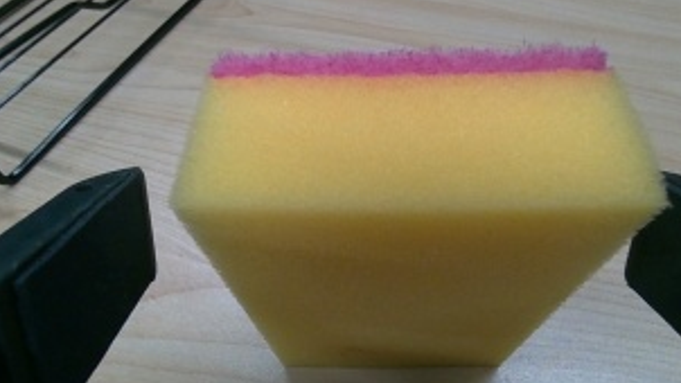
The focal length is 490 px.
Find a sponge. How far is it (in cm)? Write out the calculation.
Position in the image: (413, 185)
Edge pixels: (177, 213), (664, 201)
Span in the image = √((664 - 177)² + (213 - 201)²) = 487 px
Actual span ≈ 6.9 cm
Depth = focal length × actual span / span in the image = 490 × 6.9 / 487 = 6.9 cm
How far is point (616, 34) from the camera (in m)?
0.263
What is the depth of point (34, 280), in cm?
6.1
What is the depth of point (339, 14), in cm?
28.4
